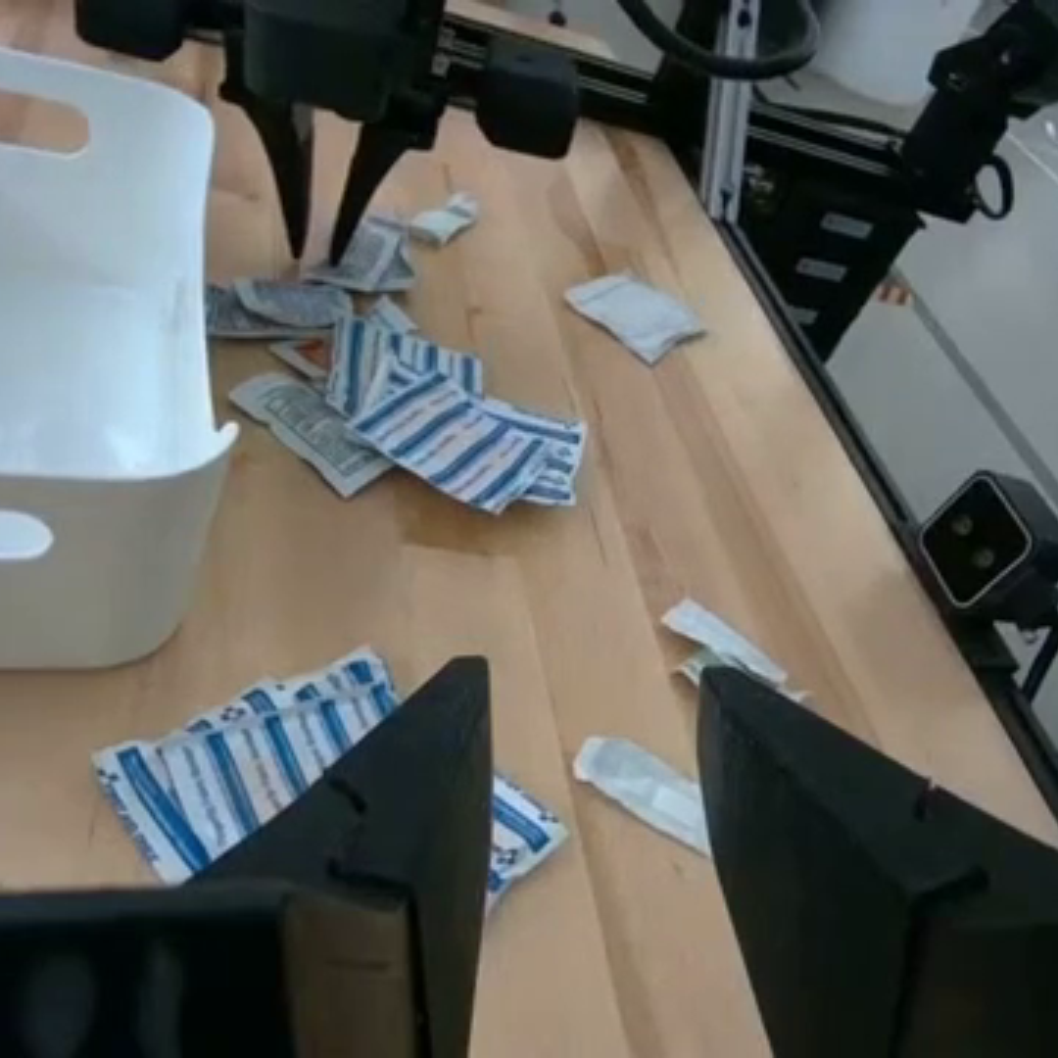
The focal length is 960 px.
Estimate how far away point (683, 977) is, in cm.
25.1
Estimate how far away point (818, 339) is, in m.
0.82
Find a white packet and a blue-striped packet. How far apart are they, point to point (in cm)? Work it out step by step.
White packet: at (633, 310), depth ≈ 48.6 cm
Blue-striped packet: at (462, 451), depth ≈ 35.4 cm
Gap in the image plane ≈ 11.5 cm
Depth gap = 48.6 - 35.4 = 13.2 cm
Distance = √(gap in the image plane² + depth gap²) = √(11.5² + 13.2²) = 17.5 cm
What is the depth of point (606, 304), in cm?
48.2
